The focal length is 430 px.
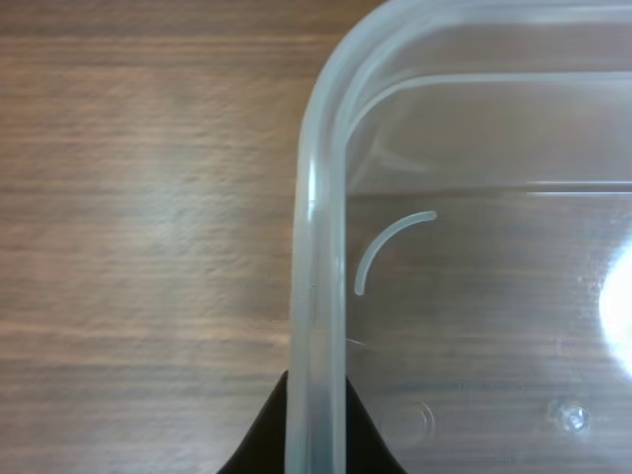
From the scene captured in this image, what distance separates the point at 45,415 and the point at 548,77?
20.1 cm

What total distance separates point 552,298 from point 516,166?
47mm

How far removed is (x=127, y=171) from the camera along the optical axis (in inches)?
5.46

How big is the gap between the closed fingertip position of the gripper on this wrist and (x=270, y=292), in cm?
5.0

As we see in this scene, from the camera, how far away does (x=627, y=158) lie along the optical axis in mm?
145

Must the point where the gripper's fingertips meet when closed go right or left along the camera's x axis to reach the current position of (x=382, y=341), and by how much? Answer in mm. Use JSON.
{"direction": "right", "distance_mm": 23}

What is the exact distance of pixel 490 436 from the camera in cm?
14.4

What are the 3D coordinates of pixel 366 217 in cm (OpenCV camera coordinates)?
(1.7, -0.6, 14.2)

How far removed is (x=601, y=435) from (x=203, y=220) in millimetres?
154

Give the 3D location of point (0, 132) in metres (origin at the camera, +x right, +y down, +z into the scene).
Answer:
(-0.101, -0.034, 0.136)

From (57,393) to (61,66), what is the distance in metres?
0.106

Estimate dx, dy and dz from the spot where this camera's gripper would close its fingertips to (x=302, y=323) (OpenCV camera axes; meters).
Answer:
(-0.004, -0.005, 0.046)

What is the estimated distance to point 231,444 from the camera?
0.460ft

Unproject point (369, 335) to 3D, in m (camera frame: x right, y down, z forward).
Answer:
(0.018, 0.033, 0.143)

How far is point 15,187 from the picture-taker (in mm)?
137

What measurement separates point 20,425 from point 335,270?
0.373 ft

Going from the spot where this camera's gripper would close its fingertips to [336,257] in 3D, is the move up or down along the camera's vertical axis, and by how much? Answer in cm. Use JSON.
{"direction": "up", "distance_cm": 2.7}

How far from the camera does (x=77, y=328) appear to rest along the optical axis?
138 millimetres

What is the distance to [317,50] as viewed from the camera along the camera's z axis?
141 mm

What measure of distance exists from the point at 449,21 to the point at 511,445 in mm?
144

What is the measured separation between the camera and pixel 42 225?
0.137m

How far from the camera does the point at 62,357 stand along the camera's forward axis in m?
0.137
